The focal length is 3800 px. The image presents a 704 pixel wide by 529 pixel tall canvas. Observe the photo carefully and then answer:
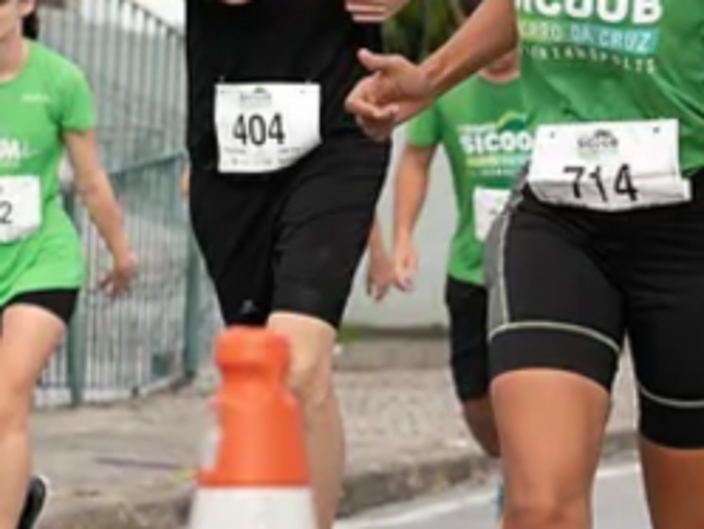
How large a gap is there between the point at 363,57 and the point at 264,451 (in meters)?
1.96

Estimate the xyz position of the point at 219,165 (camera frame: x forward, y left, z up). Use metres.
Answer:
(8.90, 0.31, 0.23)

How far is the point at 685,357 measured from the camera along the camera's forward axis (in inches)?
264

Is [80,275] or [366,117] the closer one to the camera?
[366,117]

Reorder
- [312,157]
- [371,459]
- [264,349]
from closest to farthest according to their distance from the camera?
[264,349]
[312,157]
[371,459]

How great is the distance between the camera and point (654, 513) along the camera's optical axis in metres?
6.72

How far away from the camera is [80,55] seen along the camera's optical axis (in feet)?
74.9

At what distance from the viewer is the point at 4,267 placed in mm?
11434

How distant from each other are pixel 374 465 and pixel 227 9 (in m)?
7.54

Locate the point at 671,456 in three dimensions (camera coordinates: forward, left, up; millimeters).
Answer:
(6697, -563, -340)

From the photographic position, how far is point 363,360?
25.1 m

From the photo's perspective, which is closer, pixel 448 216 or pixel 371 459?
pixel 371 459

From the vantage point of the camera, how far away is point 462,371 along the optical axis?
40.2ft

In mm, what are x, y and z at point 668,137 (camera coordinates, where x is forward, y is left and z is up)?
(6633, -553, 222)

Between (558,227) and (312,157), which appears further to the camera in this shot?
(312,157)

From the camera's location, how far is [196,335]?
831 inches

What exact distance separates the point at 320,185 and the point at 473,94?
358cm

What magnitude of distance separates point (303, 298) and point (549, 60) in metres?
2.08

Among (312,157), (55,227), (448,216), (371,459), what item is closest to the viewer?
(312,157)

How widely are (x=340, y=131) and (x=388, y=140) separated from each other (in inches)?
19.6

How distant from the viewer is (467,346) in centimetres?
1243

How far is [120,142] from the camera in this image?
21.0 metres

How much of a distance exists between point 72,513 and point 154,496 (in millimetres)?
737
